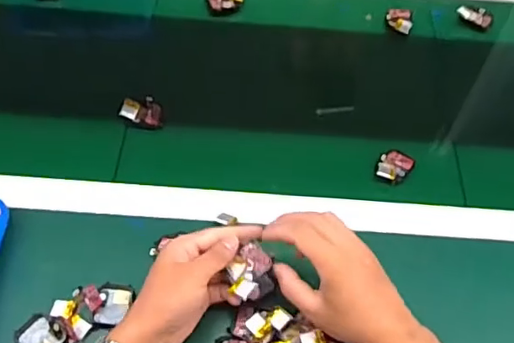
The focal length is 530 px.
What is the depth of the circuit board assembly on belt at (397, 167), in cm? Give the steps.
Edges: (378, 157), (411, 172)
Actual size ≈ 4.3 cm
Size in pixels = sqrt((411 - 378)^2 + (172 - 157)^2) = 36 px
Distance from the camera = focal length * actual size / size in pixels = 530 * 4.3 / 36 = 63.3 cm
